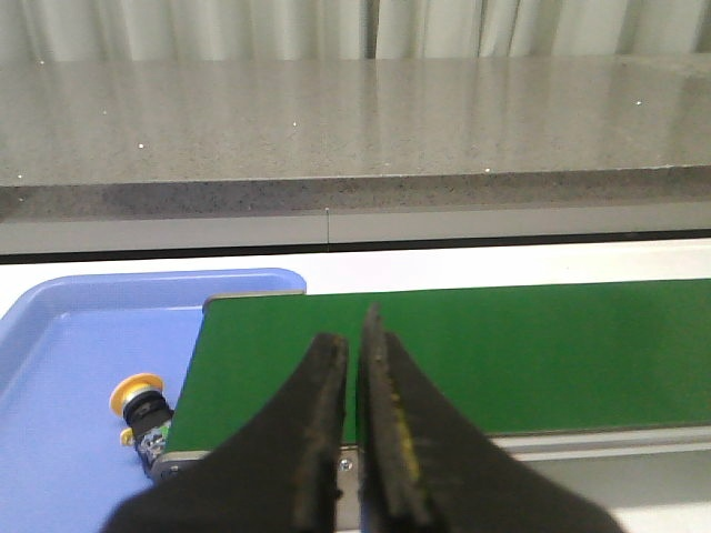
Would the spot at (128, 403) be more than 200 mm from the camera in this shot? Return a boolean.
True
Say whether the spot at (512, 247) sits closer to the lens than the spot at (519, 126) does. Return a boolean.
True
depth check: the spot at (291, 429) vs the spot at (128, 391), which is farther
spot at (128, 391)
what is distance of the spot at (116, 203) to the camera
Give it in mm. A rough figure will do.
590
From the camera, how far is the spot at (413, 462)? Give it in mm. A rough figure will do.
68
